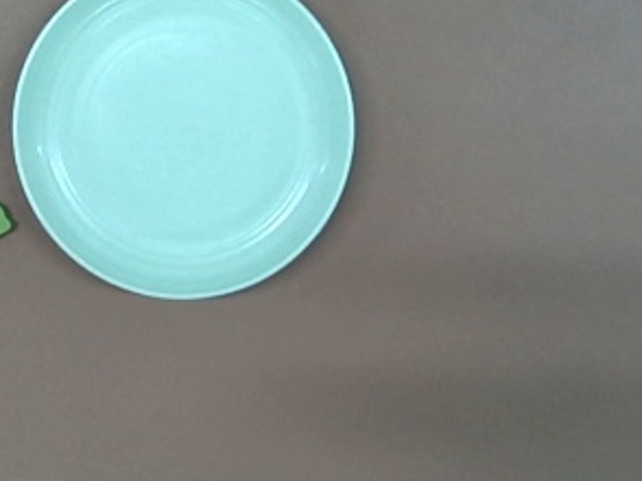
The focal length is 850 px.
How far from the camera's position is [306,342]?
546 millimetres

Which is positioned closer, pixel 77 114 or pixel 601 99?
pixel 77 114

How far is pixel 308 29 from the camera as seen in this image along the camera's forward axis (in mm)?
482

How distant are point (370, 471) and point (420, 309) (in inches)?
4.51

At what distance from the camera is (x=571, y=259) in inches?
21.89

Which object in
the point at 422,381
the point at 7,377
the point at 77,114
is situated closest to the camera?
the point at 77,114

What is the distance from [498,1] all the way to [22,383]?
1.239ft

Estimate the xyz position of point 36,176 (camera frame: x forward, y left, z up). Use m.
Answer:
(0.482, 0.169, 0.038)

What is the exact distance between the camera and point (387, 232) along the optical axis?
538 millimetres

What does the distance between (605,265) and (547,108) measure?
0.351 feet

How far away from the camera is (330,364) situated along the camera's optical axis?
551 millimetres

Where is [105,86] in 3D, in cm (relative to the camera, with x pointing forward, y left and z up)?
(49.1, 12.8, 9.2)

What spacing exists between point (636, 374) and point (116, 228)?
345 millimetres

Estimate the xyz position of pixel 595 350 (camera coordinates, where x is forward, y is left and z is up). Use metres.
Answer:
(0.571, -0.171, -0.070)

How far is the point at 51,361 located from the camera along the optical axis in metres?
0.528

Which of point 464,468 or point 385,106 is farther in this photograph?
point 464,468

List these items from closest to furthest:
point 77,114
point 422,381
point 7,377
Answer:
point 77,114 < point 7,377 < point 422,381

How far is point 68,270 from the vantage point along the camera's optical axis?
0.517 m

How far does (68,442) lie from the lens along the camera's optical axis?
54.1 cm

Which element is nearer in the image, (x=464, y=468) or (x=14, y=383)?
(x=14, y=383)

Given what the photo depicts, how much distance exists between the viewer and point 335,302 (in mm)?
543

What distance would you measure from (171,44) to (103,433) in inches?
10.01

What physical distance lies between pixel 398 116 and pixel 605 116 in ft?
0.410
